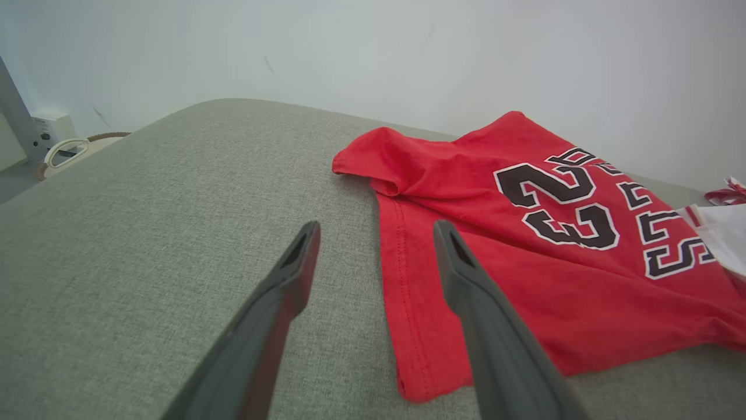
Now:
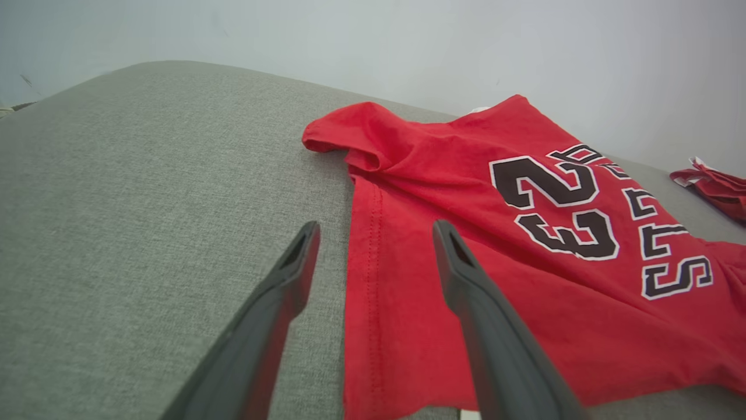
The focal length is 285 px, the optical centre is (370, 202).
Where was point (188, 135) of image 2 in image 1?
[260, 166]
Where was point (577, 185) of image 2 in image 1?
moved
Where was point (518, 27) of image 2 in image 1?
[546, 58]
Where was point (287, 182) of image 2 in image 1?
[346, 207]
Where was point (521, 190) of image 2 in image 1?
moved
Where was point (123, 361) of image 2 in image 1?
hidden
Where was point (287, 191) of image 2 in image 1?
[347, 215]
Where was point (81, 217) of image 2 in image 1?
[185, 235]
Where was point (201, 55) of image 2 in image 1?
[253, 91]
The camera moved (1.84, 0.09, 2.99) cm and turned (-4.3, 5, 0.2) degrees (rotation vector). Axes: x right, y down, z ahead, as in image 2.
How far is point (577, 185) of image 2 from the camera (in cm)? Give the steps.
Match in image 1: it moved, so can't triangulate
Depth by eye ≈ 20.5 cm
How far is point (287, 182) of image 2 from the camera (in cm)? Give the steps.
Match in image 1: (346, 207)
Lens distortion: small
Without the rotation = (346, 207) rotated by (4.3, -5, -0.2) degrees = (321, 186)
Disparity in x = 321 - 287 = 34 px
Pixels from centre = 321 - 370 = -49 px
Depth = (focal length · move right - pixels from centre · move ahead) / disparity = (285 · 1.84 - (-49) · 2.99) / 34 = (524.4 - (-146.51)) / 34 = 670.91 / 34 = 19.7 cm
